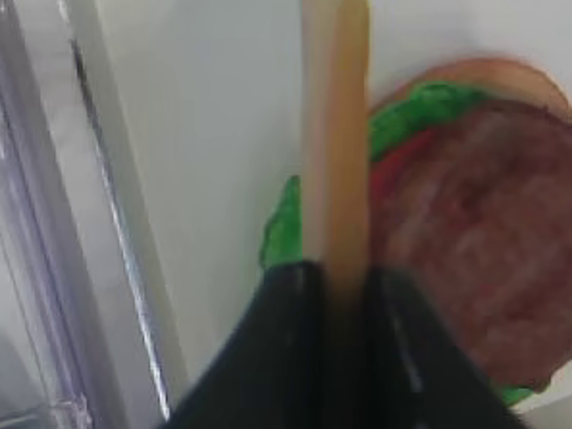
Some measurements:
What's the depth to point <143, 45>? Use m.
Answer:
0.29
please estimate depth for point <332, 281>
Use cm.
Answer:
11
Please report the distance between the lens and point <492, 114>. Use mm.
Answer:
276
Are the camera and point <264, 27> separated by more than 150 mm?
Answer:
yep
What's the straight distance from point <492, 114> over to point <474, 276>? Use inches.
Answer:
2
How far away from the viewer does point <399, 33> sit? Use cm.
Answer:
31
